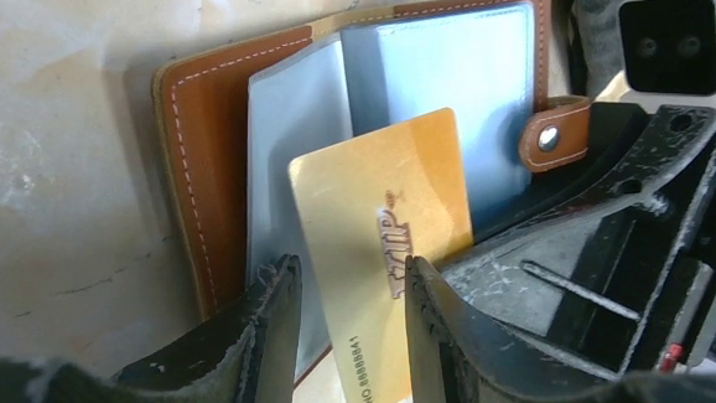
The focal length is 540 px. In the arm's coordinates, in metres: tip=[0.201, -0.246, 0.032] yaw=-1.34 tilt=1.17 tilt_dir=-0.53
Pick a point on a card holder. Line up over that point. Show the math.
Card holder: pixel (197, 84)
Where the gripper would land: (350, 266)
Error right in the image: about -0.041 m
Error up in the image: about 0.048 m
Image right, in the arm's axes = (cos(yaw), sin(yaw)) = (cos(-1.34), sin(-1.34)) = (0.229, -0.973)
Image up, in the arm's axes = (-sin(yaw), cos(yaw)) = (0.973, 0.229)
Move = error right * image right + error up * image up = -0.041 * (0.229, -0.973) + 0.048 * (0.973, 0.229) = (0.037, 0.051) m
New position = tip + move = (0.201, -0.246) + (0.037, 0.051) = (0.238, -0.195) m
Distance to move = sqrt(0.037^2 + 0.051^2) = 0.063 m
Lined up before the move (within 0.02 m)? 0.063 >= 0.02, so no
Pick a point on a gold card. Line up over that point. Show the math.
Gold card: pixel (379, 185)
Where the gripper would land: (350, 266)
Error right in the image: about 0.003 m
Error up in the image: about 0.023 m
Image right, in the arm's axes = (cos(yaw), sin(yaw)) = (cos(-1.34), sin(-1.34)) = (0.229, -0.973)
Image up, in the arm's axes = (-sin(yaw), cos(yaw)) = (0.973, 0.229)
Move = error right * image right + error up * image up = 0.003 * (0.229, -0.973) + 0.023 * (0.973, 0.229) = (0.023, 0.002) m
New position = tip + move = (0.201, -0.246) + (0.023, 0.002) = (0.224, -0.244) m
Distance to move = sqrt(0.023^2 + 0.002^2) = 0.023 m
Lined up before the move (within 0.02 m)? 0.023 >= 0.02, so no
